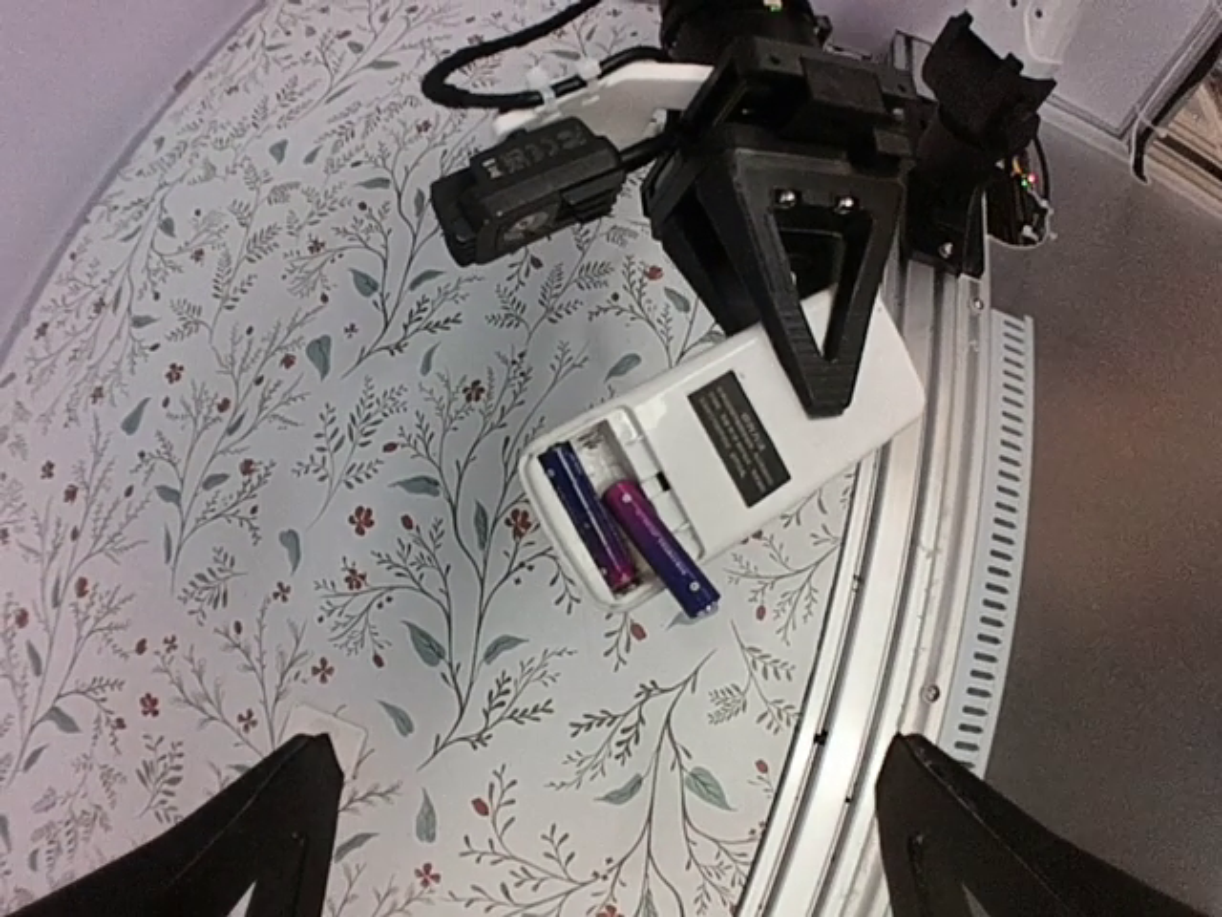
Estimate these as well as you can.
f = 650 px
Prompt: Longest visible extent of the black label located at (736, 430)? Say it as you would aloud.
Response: Thirty-six millimetres.

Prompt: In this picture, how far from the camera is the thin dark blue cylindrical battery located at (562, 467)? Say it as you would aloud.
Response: One hundred seventy-five millimetres.

